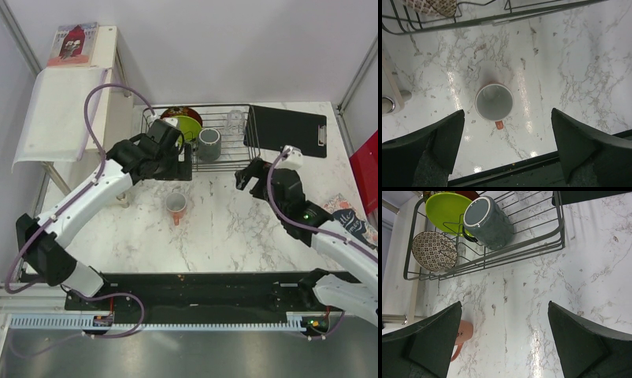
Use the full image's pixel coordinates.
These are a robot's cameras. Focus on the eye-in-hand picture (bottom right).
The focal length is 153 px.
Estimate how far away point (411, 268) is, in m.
0.479
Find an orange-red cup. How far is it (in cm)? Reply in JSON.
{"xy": [462, 335], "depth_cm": 34.7}
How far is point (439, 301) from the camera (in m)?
0.474
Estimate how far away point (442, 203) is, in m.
0.359
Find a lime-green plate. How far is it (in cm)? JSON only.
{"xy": [446, 209], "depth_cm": 37.2}
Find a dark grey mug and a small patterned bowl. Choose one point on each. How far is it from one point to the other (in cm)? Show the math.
Dark grey mug: at (489, 222), depth ~ 30.2 cm
Small patterned bowl: at (434, 252), depth ~ 45.1 cm
Gap in the image plane ~ 18.1 cm
Depth gap = 45.1 - 30.2 = 14.9 cm
Straight-line distance = sqrt(gap in the image plane**2 + depth gap**2) = sqrt(18.1**2 + 14.9**2) = 23.4 cm
